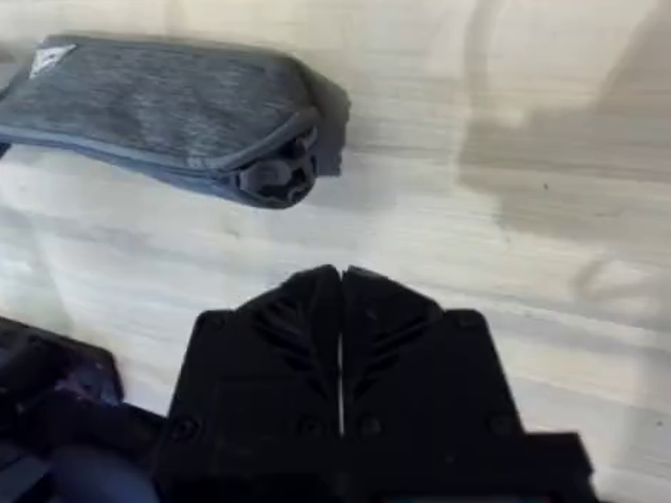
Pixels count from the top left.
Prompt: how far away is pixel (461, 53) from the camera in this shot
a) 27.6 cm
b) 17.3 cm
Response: a)

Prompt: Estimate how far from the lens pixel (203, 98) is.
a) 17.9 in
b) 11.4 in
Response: b)

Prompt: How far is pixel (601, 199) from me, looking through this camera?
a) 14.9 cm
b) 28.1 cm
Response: b)

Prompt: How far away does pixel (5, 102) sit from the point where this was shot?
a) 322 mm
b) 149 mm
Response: a)

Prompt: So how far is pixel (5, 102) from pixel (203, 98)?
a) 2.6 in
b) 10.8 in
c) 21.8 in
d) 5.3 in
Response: d)

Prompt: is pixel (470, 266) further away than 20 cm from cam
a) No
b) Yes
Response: b)

